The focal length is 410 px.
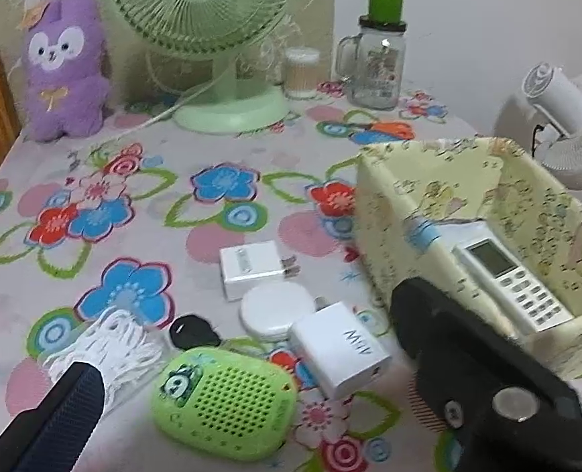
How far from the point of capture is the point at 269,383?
252mm

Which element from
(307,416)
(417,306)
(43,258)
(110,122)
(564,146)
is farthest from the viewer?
(564,146)

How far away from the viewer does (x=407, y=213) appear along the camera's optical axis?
0.813 feet

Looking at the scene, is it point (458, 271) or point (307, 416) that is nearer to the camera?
point (458, 271)

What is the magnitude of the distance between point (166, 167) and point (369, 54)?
0.333 m

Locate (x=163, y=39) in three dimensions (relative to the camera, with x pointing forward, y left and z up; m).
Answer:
(0.419, 0.144, 0.228)

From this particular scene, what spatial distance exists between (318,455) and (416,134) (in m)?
0.452

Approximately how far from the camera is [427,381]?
0.069 m

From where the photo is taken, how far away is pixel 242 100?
0.562m

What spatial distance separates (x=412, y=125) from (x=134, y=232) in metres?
0.413

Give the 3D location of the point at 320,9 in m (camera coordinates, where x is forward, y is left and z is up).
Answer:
(0.619, -0.054, 0.383)

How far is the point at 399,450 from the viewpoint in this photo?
0.224 metres

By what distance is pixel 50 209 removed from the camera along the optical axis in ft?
1.307

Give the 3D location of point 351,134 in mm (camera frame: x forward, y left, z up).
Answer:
(535, -81, 135)

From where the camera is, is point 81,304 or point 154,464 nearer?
point 154,464

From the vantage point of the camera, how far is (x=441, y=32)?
69.6cm

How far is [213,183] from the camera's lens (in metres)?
0.435

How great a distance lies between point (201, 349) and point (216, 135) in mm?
332

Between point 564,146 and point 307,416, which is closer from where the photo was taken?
point 307,416

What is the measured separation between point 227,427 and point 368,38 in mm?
535

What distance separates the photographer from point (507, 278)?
300mm

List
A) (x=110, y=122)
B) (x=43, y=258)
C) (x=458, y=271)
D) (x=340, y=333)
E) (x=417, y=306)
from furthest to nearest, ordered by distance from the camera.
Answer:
(x=110, y=122)
(x=43, y=258)
(x=340, y=333)
(x=458, y=271)
(x=417, y=306)

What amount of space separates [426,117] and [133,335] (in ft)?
1.725
